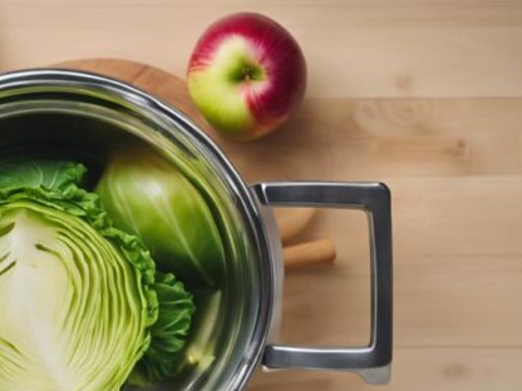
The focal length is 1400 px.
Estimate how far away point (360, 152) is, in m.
0.974
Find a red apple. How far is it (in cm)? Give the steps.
Position in the image: (247, 75)
Edge pixels: (245, 14), (249, 138)
Span in pixels = sqrt((249 - 245)**2 + (138 - 14)**2) = 124 px
Real span ~ 8.2 cm
Distance from the camera = focal length * real span / span in pixels = 1400 * 8.2 / 124 = 92.6 cm
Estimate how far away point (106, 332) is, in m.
0.791
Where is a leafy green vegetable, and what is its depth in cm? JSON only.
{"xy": [42, 296], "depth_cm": 78.3}
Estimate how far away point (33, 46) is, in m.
0.965
